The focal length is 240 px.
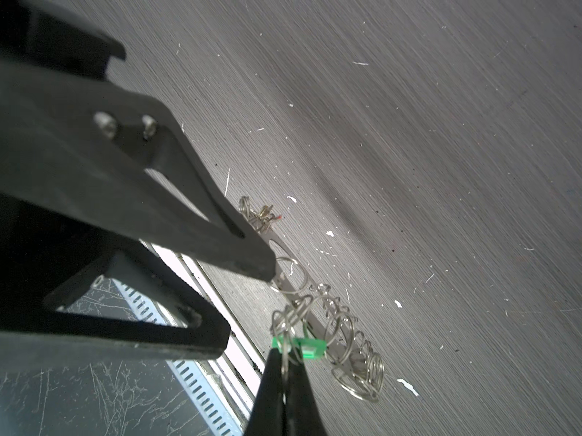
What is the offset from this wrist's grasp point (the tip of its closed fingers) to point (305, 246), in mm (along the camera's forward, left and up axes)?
(279, -24, 10)

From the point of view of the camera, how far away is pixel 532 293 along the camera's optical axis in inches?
13.65

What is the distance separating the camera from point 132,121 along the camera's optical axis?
8.4cm

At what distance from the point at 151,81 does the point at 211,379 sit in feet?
1.50

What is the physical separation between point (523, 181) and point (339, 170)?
0.25 meters

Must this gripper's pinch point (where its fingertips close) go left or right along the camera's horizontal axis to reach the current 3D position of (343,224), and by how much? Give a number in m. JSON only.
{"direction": "right", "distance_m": 0.081}

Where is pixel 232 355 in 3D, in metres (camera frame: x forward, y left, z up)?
(0.378, 0.091, -0.202)

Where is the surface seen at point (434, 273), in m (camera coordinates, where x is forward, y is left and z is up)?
(0.357, -0.207, -0.076)

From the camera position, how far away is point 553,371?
34.3cm

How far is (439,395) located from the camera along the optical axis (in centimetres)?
35.4

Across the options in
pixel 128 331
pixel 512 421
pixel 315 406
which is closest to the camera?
pixel 315 406

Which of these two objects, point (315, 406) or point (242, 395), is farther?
point (242, 395)

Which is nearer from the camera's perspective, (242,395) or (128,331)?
(128,331)

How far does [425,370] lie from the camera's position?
1.167 ft

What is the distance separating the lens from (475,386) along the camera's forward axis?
1.149 feet

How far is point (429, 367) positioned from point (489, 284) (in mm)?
139

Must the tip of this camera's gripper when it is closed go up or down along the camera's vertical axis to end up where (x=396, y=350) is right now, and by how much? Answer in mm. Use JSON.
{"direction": "down", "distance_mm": 130}

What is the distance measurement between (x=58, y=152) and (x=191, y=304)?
0.07m

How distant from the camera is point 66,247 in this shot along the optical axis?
0.318 ft

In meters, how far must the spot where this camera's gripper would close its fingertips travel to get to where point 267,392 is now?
0.03

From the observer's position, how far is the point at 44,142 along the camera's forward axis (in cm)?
5.2

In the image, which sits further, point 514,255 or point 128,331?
point 514,255

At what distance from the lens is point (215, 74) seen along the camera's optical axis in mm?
387

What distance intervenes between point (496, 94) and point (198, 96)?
1.441ft

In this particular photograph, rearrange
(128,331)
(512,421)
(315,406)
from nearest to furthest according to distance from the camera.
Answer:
(315,406), (128,331), (512,421)

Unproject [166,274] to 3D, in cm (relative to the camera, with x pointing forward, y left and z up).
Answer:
(11.2, 5.8, -2.5)

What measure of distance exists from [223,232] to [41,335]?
61 mm
